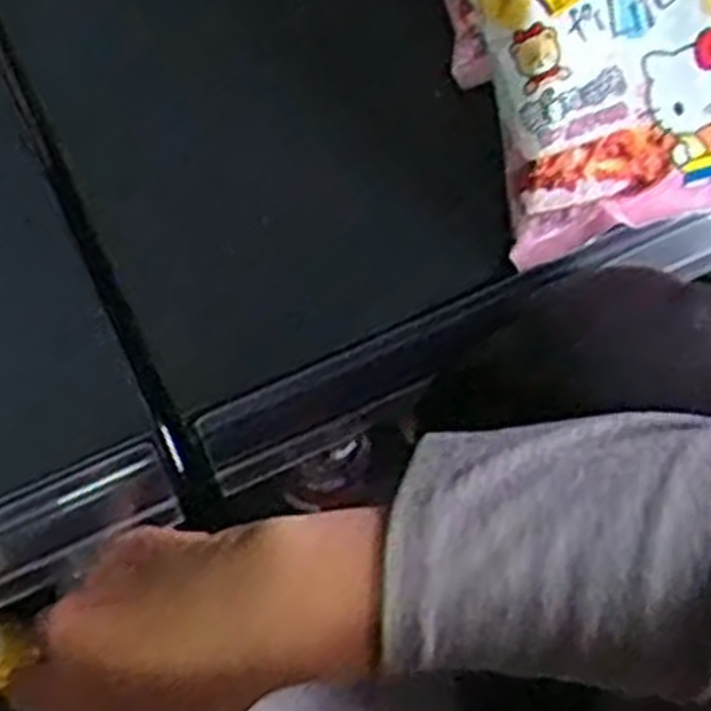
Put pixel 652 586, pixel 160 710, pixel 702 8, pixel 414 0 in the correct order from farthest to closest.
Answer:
1. pixel 414 0
2. pixel 702 8
3. pixel 160 710
4. pixel 652 586

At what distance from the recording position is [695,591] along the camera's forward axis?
376mm

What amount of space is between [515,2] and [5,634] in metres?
0.450

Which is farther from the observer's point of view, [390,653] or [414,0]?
[414,0]

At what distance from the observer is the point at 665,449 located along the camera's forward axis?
405mm

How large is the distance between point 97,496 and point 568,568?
234 mm

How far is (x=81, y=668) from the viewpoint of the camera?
0.423 metres

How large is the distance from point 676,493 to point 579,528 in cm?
3.5

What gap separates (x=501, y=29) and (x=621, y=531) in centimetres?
23.2

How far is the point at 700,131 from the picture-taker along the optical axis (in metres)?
0.506

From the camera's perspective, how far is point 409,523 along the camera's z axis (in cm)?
39.6

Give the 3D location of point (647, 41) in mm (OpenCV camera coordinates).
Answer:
(130, -141, 503)

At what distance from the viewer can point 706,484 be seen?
387 mm

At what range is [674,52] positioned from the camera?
50.7cm

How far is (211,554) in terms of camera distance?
40.8cm

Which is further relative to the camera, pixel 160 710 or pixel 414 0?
pixel 414 0

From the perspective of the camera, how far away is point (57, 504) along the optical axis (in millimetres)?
523

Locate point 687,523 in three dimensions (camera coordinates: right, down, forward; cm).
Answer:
(11.0, 5.6, 38.2)

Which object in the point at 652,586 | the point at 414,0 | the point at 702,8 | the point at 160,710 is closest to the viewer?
the point at 652,586

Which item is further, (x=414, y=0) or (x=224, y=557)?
(x=414, y=0)

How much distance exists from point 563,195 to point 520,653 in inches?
8.34

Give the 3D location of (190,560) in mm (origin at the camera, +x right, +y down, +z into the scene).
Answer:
(-60, 74, 409)

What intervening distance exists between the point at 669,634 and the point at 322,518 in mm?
124
